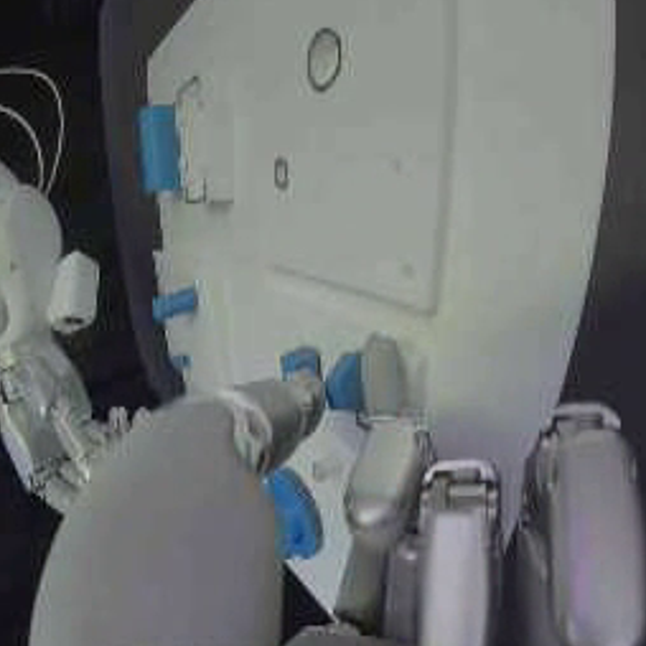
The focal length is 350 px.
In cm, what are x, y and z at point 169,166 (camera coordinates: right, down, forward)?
(-12.5, -11.0, 26.5)

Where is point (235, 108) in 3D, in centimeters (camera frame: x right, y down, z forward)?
(-5.0, -10.3, 18.9)

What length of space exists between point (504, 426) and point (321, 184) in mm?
112

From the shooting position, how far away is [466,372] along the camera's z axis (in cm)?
12.5

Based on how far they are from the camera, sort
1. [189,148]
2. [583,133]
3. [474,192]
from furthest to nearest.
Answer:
[189,148] → [474,192] → [583,133]

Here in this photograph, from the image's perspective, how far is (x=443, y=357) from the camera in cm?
13.1

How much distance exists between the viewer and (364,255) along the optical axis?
0.144 metres

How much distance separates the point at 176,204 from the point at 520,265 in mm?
290

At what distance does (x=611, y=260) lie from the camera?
0.269 feet

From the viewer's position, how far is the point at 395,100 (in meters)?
0.119

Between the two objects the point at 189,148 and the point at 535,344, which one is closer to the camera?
the point at 535,344

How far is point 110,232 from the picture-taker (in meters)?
0.551

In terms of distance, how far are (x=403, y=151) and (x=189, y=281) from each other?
0.704 feet

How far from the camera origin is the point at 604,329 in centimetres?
8.6

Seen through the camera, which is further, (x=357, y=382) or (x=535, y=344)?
(x=357, y=382)

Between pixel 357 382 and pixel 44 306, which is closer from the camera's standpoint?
pixel 357 382

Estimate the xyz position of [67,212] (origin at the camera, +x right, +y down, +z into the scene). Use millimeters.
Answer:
(-444, -183, 509)

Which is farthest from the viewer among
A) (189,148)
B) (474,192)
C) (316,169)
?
(189,148)

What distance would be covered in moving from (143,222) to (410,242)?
40.6 centimetres

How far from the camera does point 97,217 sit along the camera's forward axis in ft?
1.755

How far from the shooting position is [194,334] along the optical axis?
294mm

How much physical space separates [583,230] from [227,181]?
0.190m
